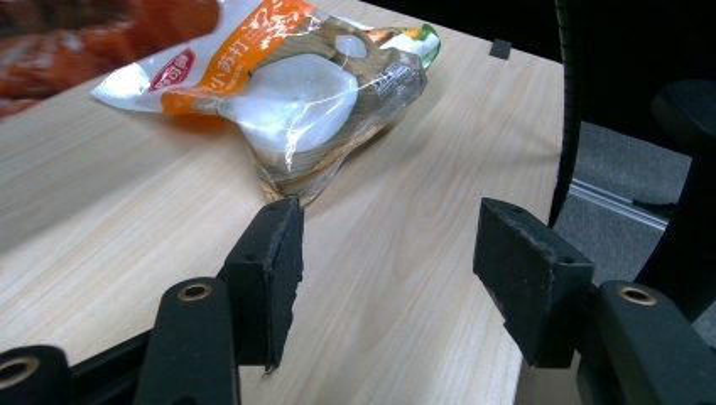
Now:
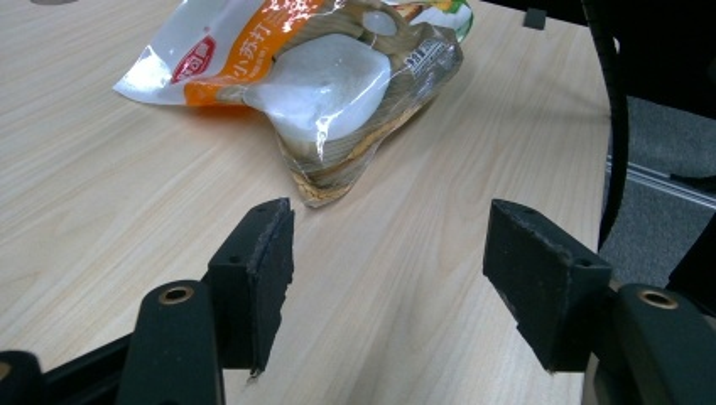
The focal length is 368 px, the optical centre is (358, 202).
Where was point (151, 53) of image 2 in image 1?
[131, 62]
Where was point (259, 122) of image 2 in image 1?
[231, 132]
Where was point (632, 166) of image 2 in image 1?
[599, 191]
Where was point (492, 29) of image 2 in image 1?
[460, 56]
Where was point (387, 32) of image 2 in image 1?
[357, 55]
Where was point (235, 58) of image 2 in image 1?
[213, 70]
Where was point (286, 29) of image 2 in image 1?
[263, 46]
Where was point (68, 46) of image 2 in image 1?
hidden
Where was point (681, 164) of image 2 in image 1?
[643, 191]
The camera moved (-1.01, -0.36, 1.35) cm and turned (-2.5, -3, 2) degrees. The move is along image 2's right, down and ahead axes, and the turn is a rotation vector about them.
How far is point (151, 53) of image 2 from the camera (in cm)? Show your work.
Same point in image 1: (131, 62)
Lens distortion: small
With the camera's turn undone = (131, 62) rotated by (2.5, 3, -2) degrees = (148, 56)
Disparity in x = 148 - 151 = -3 px, too small to triangulate
Depth by eye ≈ 27.3 cm
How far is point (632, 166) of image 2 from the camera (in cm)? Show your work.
Same point in image 1: (599, 191)
Lens distortion: small
With the camera's turn undone = (599, 191) rotated by (2.5, 3, -2) degrees = (627, 165)
Disparity in x = 627 - 632 = -5 px, too small to triangulate
Depth by eye ≈ 118.7 cm
